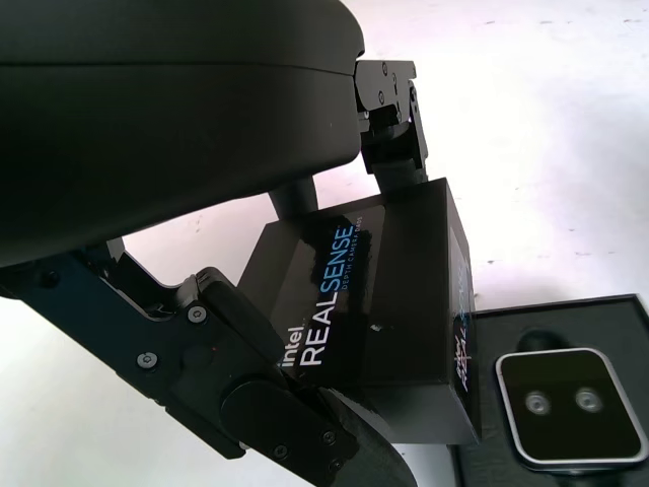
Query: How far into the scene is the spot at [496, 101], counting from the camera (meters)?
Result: 0.302m.
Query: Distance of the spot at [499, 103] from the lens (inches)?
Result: 11.8in.
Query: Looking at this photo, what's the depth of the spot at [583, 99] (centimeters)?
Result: 27.8cm.
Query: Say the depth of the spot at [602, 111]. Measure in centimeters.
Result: 26.6cm.
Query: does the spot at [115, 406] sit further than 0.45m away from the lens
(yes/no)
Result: No.
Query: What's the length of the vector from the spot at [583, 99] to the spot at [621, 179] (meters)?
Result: 0.075m.
